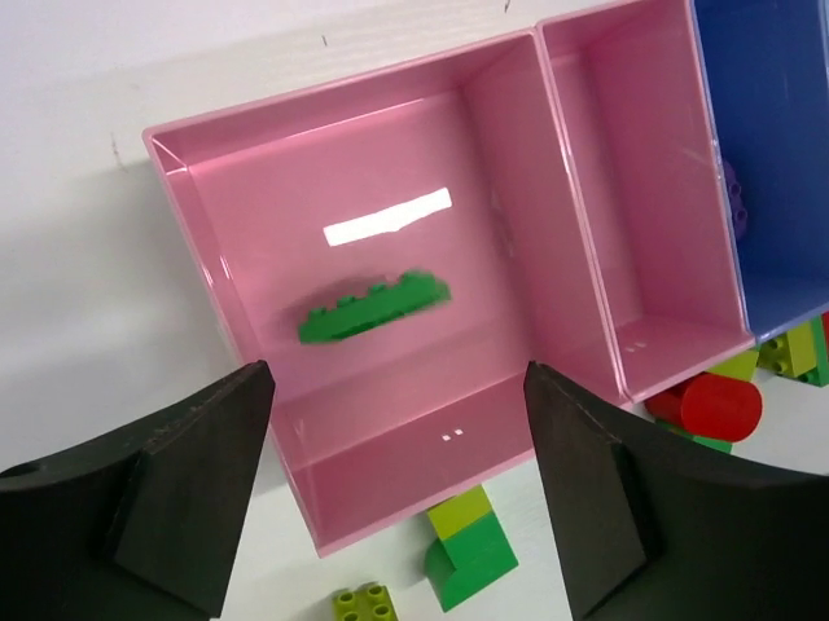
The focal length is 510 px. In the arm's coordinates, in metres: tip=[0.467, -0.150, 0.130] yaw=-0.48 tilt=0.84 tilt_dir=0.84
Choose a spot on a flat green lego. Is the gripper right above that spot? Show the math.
Flat green lego: at (373, 307)
Where the gripper would land: (355, 342)
Offset right in the picture ≈ 0.006 m
Offset up in the picture ≈ 0.016 m
Picture right, in the arm's axes = (cos(yaw), sin(yaw)) = (cos(-0.48), sin(-0.48)) = (0.887, -0.462)
Picture up, in the arm's axes = (-sin(yaw), cos(yaw)) = (0.462, 0.887)
Move = offset right × picture right + offset up × picture up = 0.006 × (0.887, -0.462) + 0.016 × (0.462, 0.887) = (0.013, 0.011) m
New position = tip + move = (0.467, -0.150) + (0.013, 0.011) = (0.480, -0.139) m
Distance to move = √(0.013² + 0.011²) = 0.017 m
Lined up (within 0.02 m)? 0.017 < 0.02, so yes
